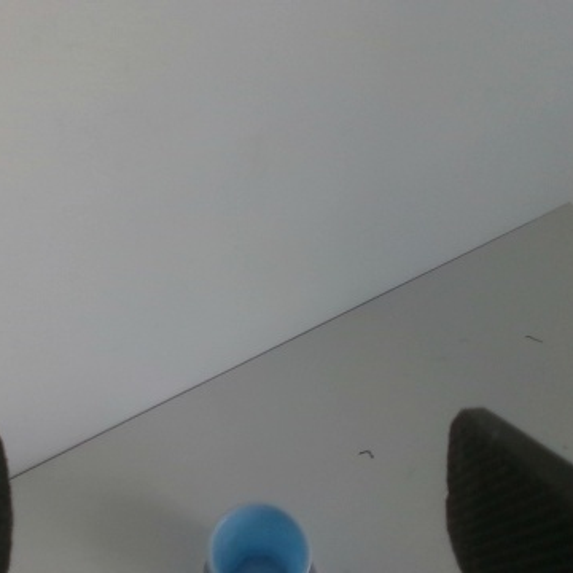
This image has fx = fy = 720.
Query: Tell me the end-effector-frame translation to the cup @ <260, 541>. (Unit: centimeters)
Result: 3.1 centimeters to the right; 29.6 centimeters down; 31.9 centimeters forward
